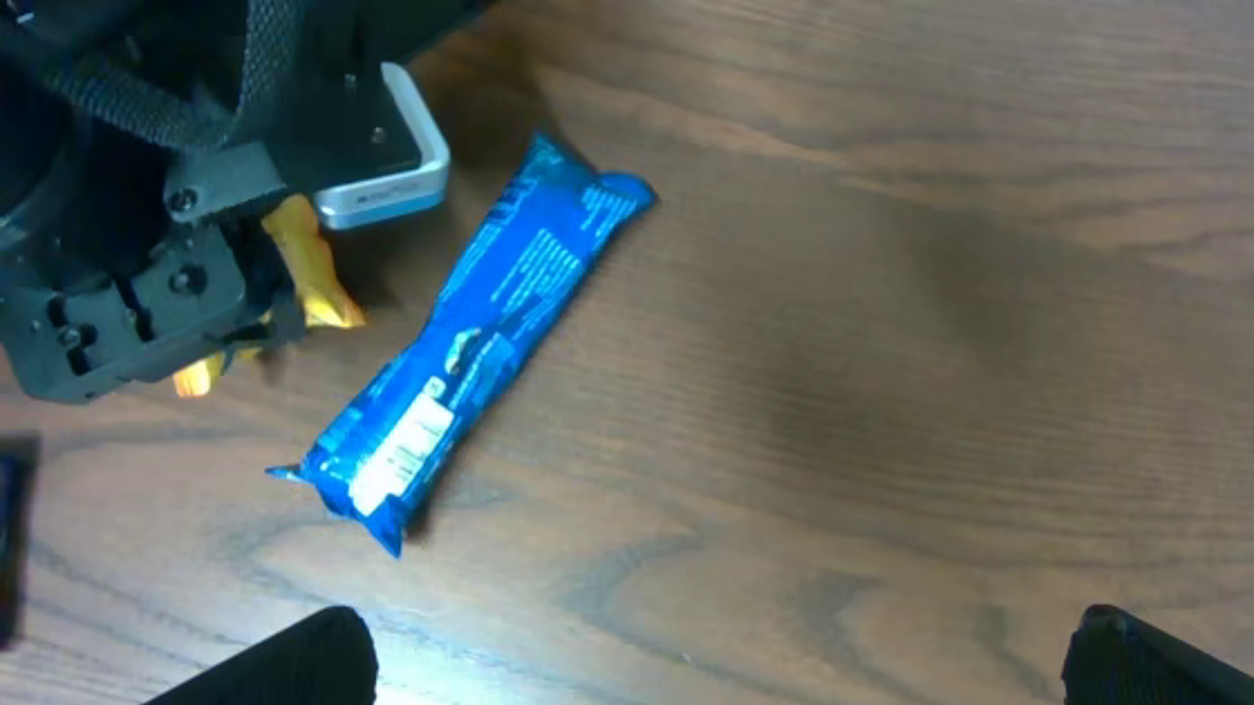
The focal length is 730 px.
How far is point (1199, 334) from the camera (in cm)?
35.1
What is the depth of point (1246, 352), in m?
0.351
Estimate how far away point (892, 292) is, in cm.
34.1
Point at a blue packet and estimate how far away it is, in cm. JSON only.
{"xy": [370, 466], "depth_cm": 26.8}
